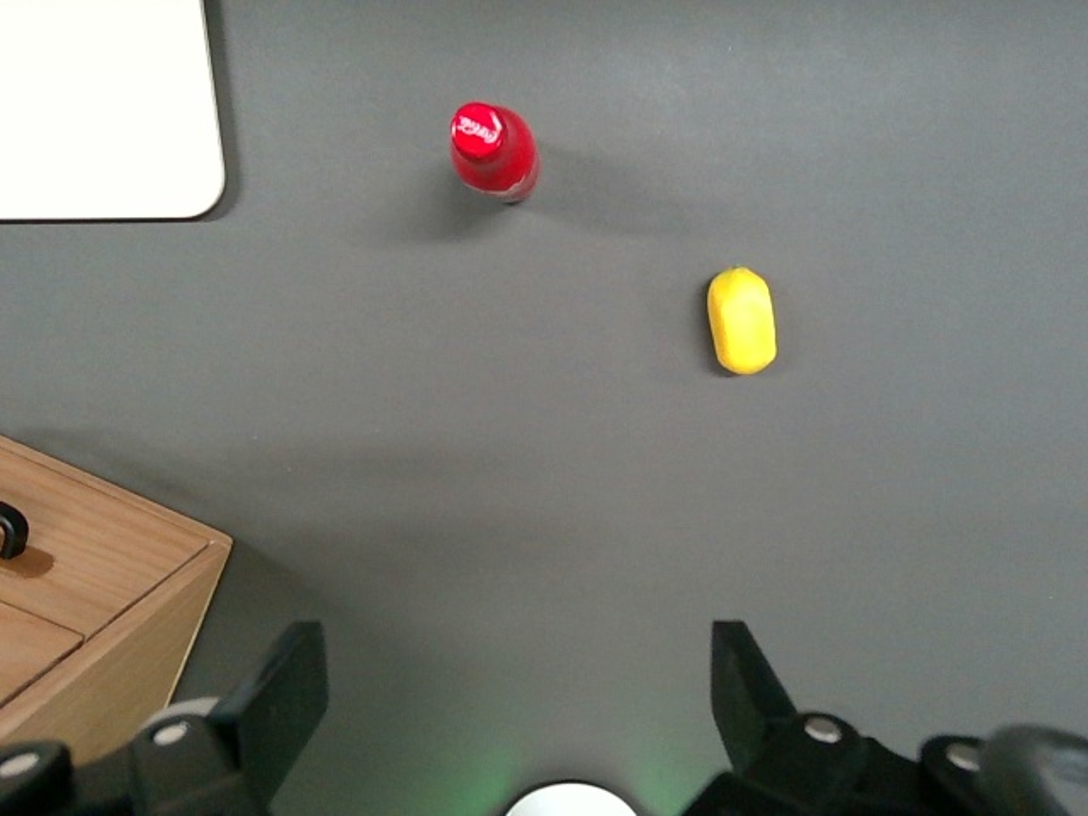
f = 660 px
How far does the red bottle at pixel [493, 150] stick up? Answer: In this pose, the height of the red bottle at pixel [493, 150] is 18.3 cm.
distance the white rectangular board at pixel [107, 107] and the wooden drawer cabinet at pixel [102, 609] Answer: The wooden drawer cabinet at pixel [102, 609] lies at a distance from the white rectangular board at pixel [107, 107] of about 36.5 cm.
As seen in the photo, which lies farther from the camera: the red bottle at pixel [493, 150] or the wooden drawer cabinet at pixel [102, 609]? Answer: Comparing how far the red bottle at pixel [493, 150] and the wooden drawer cabinet at pixel [102, 609] are from the camera, the farther is the wooden drawer cabinet.
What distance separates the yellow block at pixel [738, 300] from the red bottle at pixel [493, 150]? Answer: Straight-line distance, the yellow block at pixel [738, 300] to the red bottle at pixel [493, 150]: 23.3 cm.
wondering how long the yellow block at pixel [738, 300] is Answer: The estimated length of the yellow block at pixel [738, 300] is 7.9 cm.
